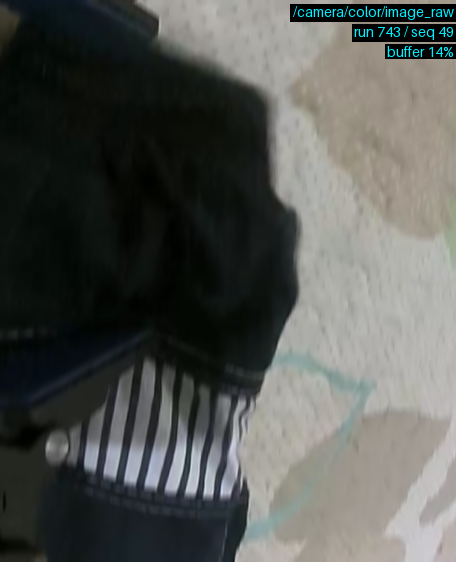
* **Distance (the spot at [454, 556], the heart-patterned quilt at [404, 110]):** 16 in
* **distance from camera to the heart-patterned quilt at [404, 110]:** 7 in
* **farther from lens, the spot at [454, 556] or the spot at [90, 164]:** the spot at [454, 556]
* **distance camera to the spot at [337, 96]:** 6 in
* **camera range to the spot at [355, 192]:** 7 in
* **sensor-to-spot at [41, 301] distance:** 4 in
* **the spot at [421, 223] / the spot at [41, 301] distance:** 6 in
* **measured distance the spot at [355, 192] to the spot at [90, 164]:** 4 in
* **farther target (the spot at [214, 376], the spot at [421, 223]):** the spot at [421, 223]
